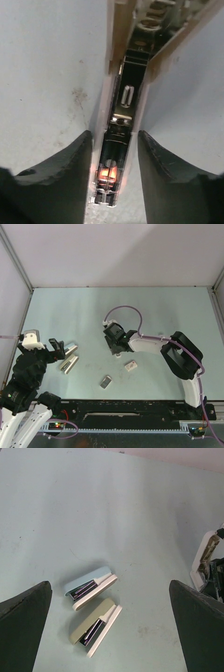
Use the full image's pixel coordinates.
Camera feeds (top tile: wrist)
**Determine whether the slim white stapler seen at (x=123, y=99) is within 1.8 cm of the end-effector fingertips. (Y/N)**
N.

